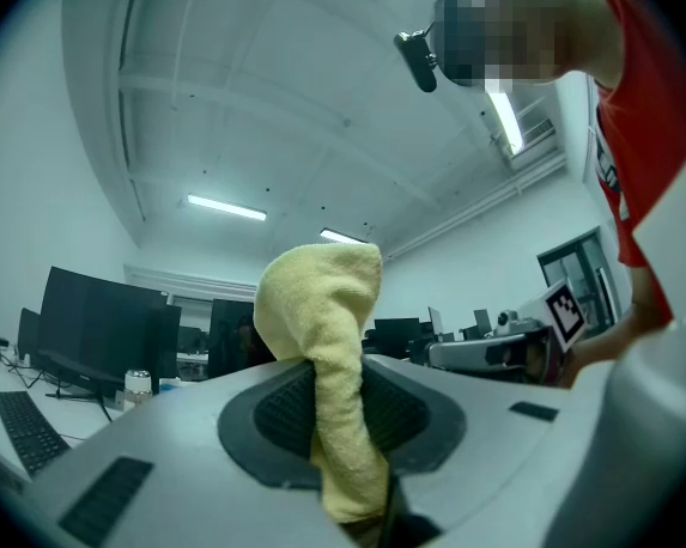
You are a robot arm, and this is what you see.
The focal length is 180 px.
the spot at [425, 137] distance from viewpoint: 7 ft.
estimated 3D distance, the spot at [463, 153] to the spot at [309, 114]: 8 ft.
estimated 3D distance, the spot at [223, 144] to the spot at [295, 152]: 4 ft.
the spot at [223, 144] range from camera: 6 ft.
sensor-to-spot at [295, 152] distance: 7 ft.
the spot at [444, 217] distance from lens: 11 ft.
